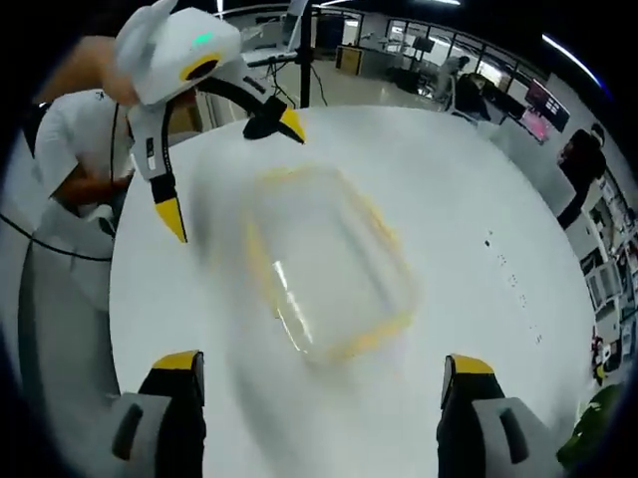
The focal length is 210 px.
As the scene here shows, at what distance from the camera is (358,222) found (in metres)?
0.270

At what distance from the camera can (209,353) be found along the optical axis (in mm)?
179

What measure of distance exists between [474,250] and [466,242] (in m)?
0.019

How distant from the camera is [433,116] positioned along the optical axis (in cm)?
54.8

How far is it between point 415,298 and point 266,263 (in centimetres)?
17.6

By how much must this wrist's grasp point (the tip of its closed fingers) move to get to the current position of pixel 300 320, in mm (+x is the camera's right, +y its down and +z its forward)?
(-31, 12, 77)

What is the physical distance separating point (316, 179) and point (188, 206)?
0.203 metres

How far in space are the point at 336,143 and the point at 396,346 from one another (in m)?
0.357

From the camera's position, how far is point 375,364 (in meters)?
0.185

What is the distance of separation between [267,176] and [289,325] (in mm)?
225

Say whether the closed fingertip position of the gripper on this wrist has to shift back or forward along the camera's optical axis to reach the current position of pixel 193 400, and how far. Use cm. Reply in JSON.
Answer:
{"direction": "back", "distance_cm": 7.1}

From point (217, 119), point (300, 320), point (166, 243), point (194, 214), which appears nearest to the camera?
point (300, 320)

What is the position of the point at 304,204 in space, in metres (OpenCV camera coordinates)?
(-0.021, -0.067, 0.280)

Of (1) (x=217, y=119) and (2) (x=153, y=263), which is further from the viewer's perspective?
(1) (x=217, y=119)

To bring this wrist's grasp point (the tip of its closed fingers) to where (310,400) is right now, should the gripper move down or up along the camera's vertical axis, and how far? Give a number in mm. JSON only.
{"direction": "down", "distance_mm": 85}

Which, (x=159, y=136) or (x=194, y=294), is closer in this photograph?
(x=159, y=136)

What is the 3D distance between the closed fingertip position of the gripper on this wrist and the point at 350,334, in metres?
0.080

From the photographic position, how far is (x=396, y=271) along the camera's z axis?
23.8cm

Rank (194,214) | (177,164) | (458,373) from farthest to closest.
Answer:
(177,164) > (194,214) > (458,373)

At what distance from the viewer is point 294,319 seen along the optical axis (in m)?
0.205

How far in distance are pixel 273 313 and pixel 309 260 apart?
0.072 meters

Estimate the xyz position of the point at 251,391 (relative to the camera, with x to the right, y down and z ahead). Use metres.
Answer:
(-0.066, 0.134, 0.164)

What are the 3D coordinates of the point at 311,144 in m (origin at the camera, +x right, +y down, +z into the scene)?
(-0.016, -0.205, 0.359)

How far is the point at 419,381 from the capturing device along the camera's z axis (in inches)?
6.86

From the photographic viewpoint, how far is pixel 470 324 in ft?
0.675

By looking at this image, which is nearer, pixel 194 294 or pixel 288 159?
pixel 194 294

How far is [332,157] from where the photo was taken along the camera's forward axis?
33.9 centimetres
